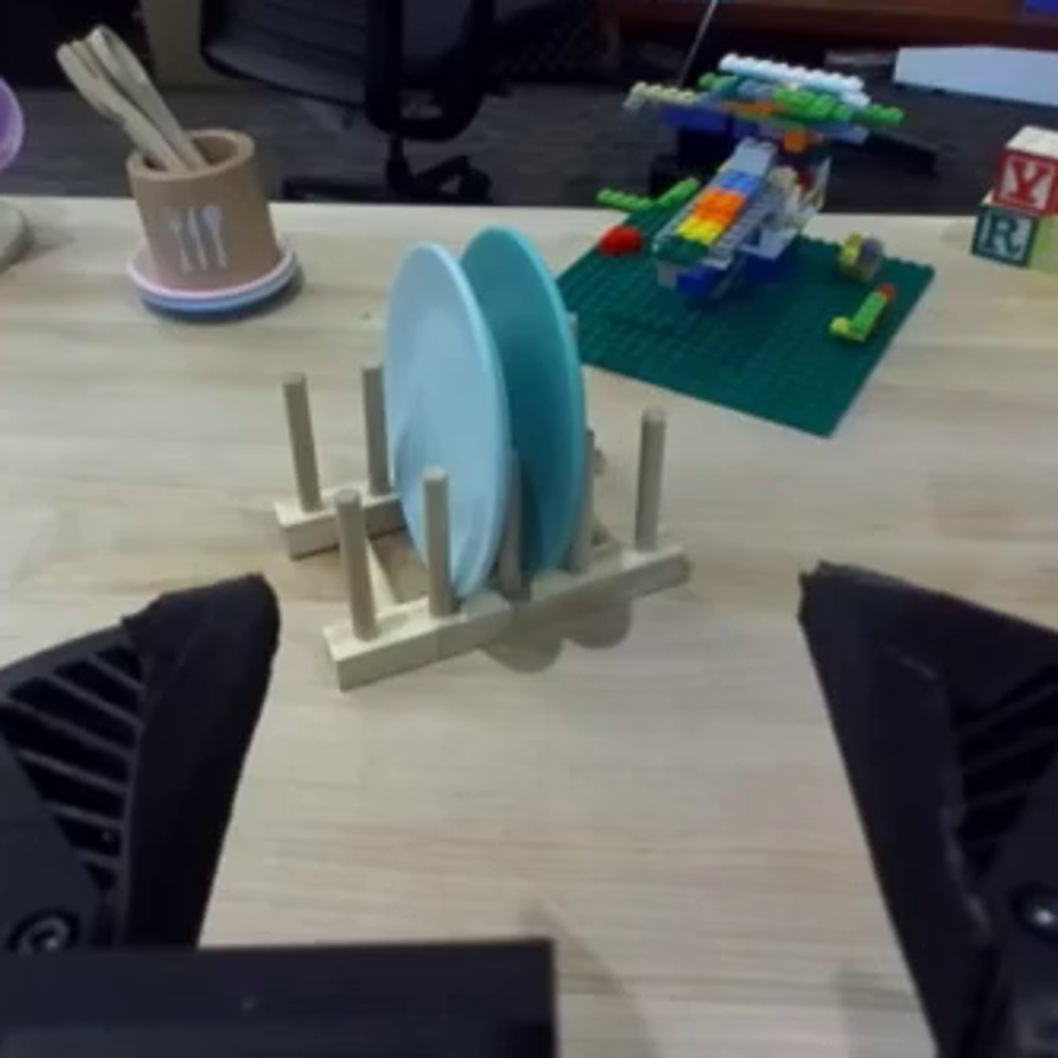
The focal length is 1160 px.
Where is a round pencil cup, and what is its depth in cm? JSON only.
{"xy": [204, 208], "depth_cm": 52.1}
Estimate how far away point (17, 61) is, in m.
2.808
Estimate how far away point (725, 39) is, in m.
1.316
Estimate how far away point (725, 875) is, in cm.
32.1
